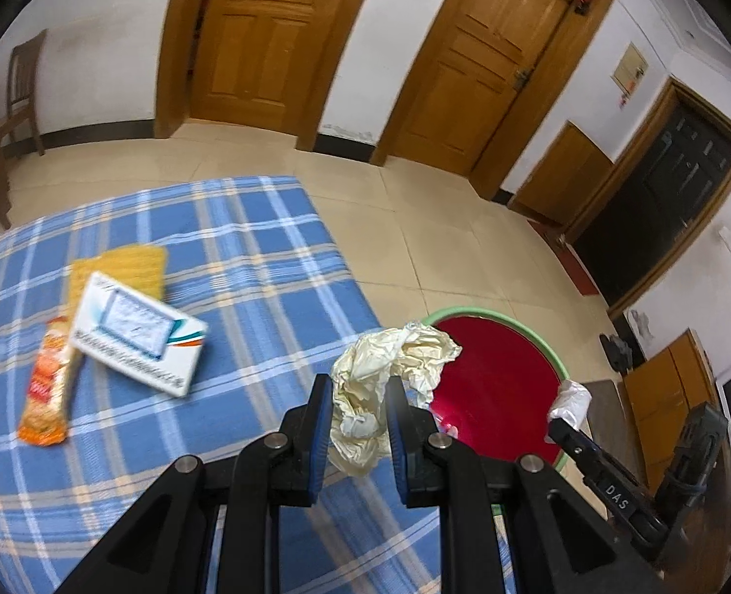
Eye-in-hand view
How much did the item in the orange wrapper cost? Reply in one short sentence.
I can't tell its price from the photo.

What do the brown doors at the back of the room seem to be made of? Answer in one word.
Wood

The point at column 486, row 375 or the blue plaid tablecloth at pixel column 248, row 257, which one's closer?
blue plaid tablecloth at pixel column 248, row 257

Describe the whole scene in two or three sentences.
A black gripper holds a crumpled, cream-coloured piece of material near the edge of a table with a blue plaid cover. A white box, something yellow and an item in an orange wrapper lie on the left of the table, and a round container with a red inside and a green rim is to the right. Behind are a tiled floor, white walls, brown doors and a dark door.

